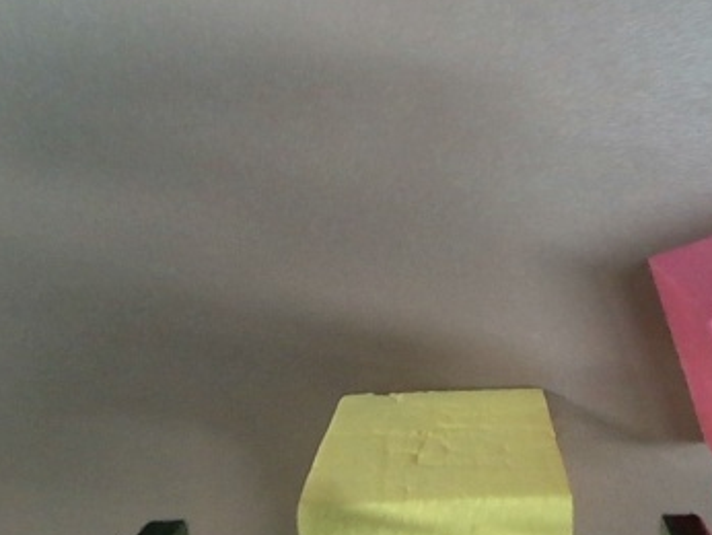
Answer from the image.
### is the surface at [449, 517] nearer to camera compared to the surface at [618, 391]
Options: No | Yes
Yes

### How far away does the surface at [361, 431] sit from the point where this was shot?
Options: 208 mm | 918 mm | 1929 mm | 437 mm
208 mm

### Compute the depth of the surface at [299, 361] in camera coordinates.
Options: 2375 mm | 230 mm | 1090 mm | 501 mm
230 mm

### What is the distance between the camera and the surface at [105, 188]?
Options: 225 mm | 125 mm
225 mm

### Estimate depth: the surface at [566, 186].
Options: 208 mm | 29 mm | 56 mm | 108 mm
208 mm

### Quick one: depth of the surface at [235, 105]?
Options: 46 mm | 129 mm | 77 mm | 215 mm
215 mm

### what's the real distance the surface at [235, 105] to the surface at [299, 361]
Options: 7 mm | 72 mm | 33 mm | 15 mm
72 mm

